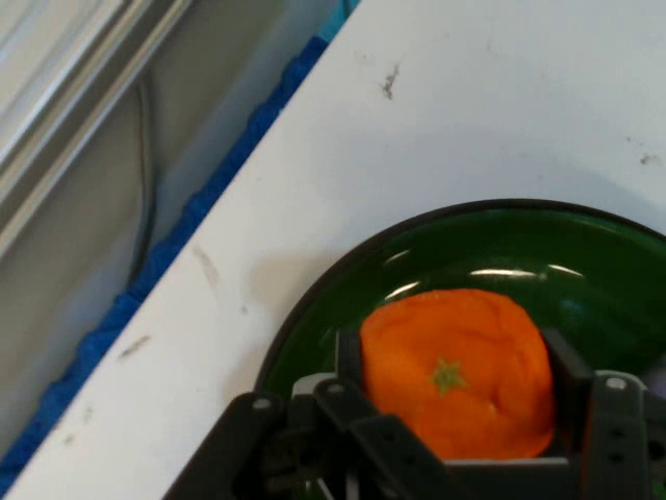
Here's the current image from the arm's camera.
I need the actual distance from the green plate at (584, 261) to point (583, 76), not the on-screen one. Give it in mm.
A straight line from the green plate at (584, 261) to point (583, 76) would be 92 mm long.
Where in the image do you see the orange fruit, and how far from the camera (in mm)?
(458, 371), 155 mm
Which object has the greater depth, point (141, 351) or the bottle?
I can't spot any bottle.
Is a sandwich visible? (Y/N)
N
